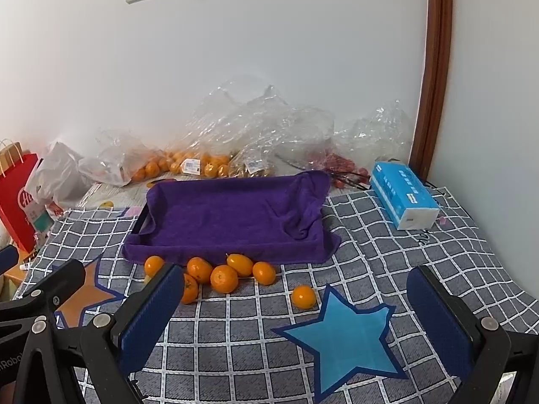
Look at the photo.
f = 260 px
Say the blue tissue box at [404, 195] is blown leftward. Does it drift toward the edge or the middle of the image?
The middle
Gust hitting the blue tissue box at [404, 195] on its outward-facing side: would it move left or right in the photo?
Left
